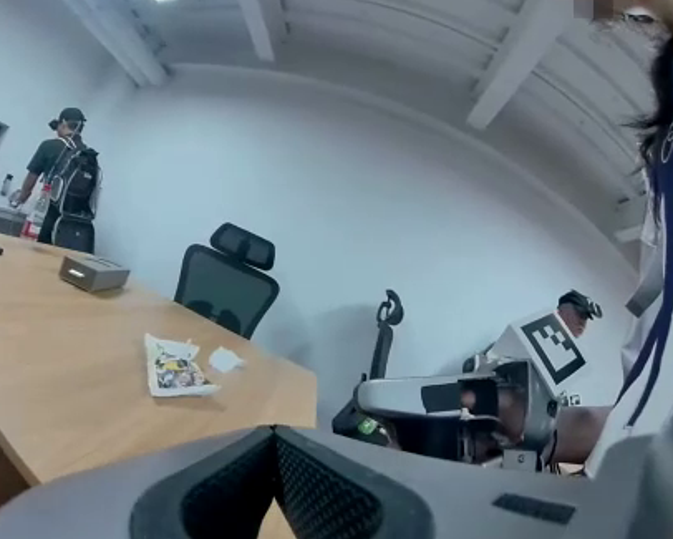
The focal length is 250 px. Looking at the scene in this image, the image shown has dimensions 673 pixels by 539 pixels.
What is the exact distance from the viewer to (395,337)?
5.560ft

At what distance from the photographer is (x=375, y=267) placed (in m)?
1.767

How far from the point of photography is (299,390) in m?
0.611

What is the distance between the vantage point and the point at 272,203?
177.9 centimetres

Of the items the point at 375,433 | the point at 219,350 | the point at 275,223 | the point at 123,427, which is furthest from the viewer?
the point at 275,223

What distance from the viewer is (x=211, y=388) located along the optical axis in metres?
0.335

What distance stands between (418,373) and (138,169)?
2808mm

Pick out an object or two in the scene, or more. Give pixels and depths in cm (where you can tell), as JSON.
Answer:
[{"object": "person", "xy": [43, 158]}, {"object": "pack", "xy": [174, 367], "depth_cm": 32.2}]

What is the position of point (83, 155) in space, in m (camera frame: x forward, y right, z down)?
(0.973, -1.431, -0.775)

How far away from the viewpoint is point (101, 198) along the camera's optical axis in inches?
64.37

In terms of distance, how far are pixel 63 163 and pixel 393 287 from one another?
7.395 feet

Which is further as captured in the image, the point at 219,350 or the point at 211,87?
the point at 211,87

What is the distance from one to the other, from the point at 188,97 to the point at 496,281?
3033 mm

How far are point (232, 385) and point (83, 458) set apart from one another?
33.8 centimetres

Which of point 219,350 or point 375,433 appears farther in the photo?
point 375,433

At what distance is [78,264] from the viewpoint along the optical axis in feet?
1.448

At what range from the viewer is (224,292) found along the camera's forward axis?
117.0 cm

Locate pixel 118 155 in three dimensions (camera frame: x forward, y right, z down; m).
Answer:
(1.729, -1.954, -1.194)
